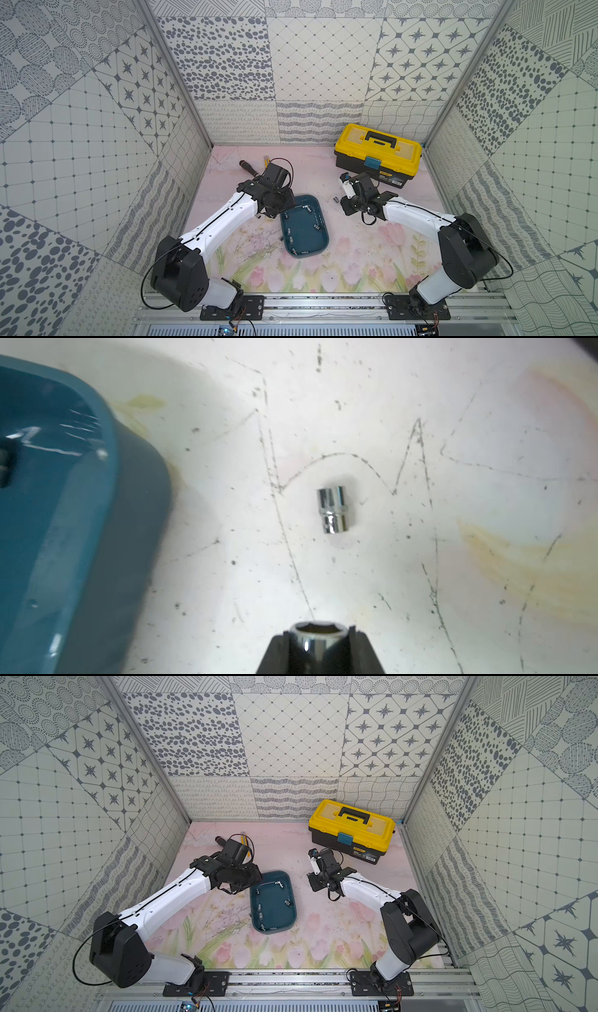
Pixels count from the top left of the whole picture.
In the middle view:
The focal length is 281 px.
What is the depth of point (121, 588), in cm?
14.3
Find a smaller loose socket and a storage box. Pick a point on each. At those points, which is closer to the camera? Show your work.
Smaller loose socket: pixel (332, 510), depth: about 16.1 cm
Storage box: pixel (27, 527), depth: about 18.7 cm
Depths: 16.1 < 18.7
Answer: smaller loose socket
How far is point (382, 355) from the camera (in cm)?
19.4
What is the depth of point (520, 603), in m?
0.161
